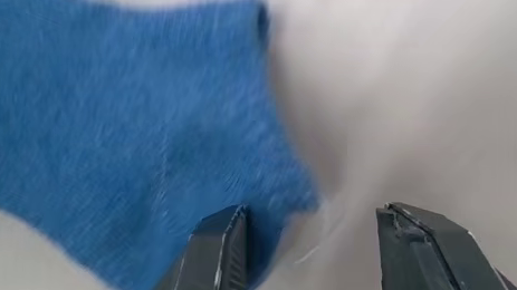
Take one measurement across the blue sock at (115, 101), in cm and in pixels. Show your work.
Actual size ~ 7.3 cm
Opposite edges: (98, 277), (125, 6)
Apparent size = sqrt((125 - 98)**2 + (277 - 6)**2) = 272 px
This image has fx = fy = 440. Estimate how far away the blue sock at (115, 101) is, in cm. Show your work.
Distance = focal length * actual size / apparent size = 440 * 7.3 / 272 = 11.8 cm
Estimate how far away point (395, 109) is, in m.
0.121
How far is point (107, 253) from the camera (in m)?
0.107
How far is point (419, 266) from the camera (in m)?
0.070
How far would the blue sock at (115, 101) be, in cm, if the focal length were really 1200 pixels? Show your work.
Distance = focal length * actual size / apparent size = 1200 * 7.3 / 272 = 32.2 cm
